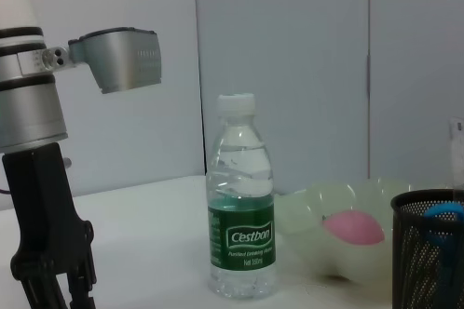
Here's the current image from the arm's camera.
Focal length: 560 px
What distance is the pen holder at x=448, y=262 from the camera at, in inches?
14.1 inches
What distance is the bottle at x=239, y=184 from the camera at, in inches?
18.6 inches
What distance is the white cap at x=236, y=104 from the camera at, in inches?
18.6 inches
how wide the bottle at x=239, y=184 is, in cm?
5.6 centimeters
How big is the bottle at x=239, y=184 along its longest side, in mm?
176 millimeters
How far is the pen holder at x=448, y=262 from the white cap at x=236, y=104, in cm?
20.5 centimeters
